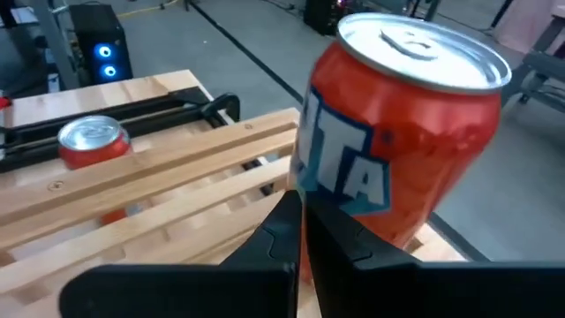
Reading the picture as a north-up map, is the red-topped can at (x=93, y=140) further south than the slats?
No
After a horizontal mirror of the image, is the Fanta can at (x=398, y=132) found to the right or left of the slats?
Left
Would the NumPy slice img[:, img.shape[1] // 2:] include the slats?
No
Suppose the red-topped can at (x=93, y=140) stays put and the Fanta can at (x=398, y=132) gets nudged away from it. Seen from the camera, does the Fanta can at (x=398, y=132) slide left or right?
Right
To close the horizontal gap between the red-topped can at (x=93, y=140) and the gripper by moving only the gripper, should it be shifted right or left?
Left
